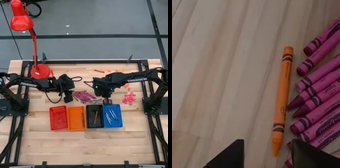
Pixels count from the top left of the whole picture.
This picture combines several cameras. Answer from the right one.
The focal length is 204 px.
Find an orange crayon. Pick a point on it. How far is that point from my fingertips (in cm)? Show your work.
Where the fingertips would meet: pixel (272, 150), depth ≈ 11.0 cm
Orange crayon: pixel (281, 99), depth ≈ 16.1 cm
Forward = object depth - fingertip depth = 16.1 - 11.0 = 5.1 cm
Right of the fingertips ≈ 1.2 cm
Down from the fingertips ≈ -3.1 cm
Distance = √(forward² + right² + down²) = √(5.1² + 1.2² + (-3.1)²) = 6.1 cm
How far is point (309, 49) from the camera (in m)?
0.170
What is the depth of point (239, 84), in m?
0.175
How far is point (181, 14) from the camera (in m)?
0.209
